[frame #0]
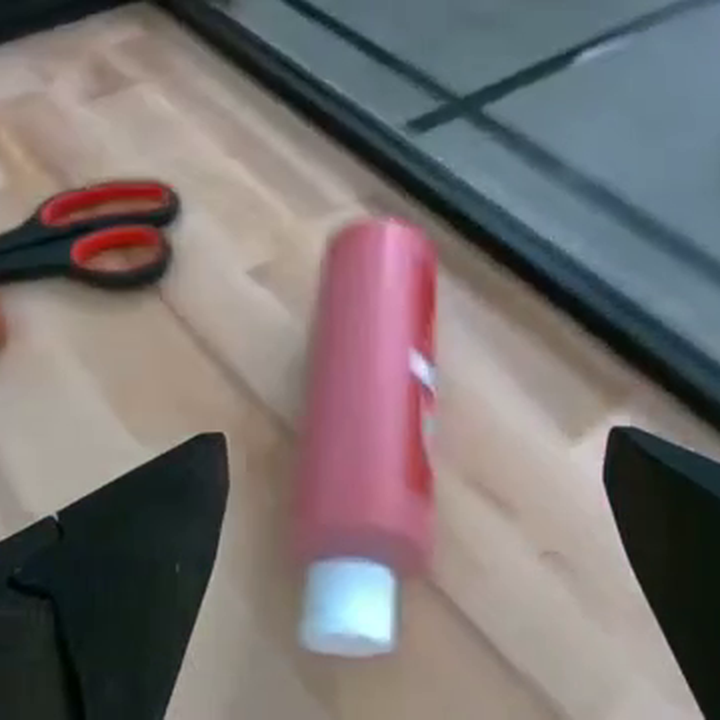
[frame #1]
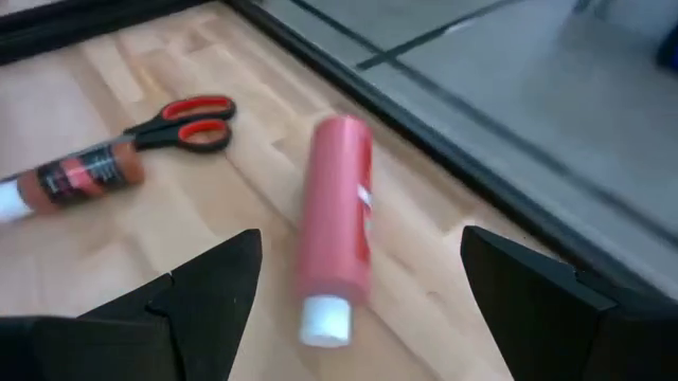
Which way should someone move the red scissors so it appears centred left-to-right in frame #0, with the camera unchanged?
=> right
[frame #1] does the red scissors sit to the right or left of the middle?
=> left
